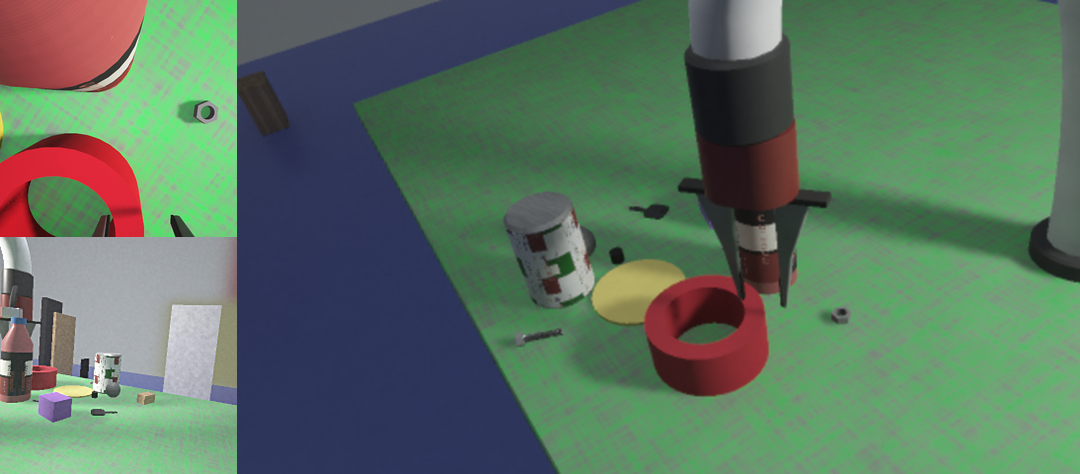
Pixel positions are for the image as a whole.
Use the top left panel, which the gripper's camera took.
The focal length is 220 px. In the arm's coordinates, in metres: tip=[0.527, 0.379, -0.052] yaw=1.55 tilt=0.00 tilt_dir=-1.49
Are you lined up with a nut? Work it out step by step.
Nut: pixel (212, 114)
Where the gripper would land: (138, 208)
Error right in the picture ≈ 0.061 m
Error up in the picture ≈ 0.055 m
Picture right, in the arm's axes = (cos(yaw), sin(yaw)) = (cos(1.55), sin(1.55)) = (0.021, 1.000)
Picture up, in the arm's axes = (-sin(yaw), cos(yaw)) = (-1.000, 0.021)
Move = error right × picture right + error up × picture up = 0.061 × (0.021, 1.000) + 0.055 × (-1.000, 0.021) = (-0.054, 0.062) m
New position = tip + move = (0.527, 0.379) + (-0.054, 0.062) = (0.473, 0.441) m
Length of the move = √((-0.054)² + 0.062²) = 0.082 m
Lined up (within 0.02 m)? 0.082 ≥ 0.02, so no
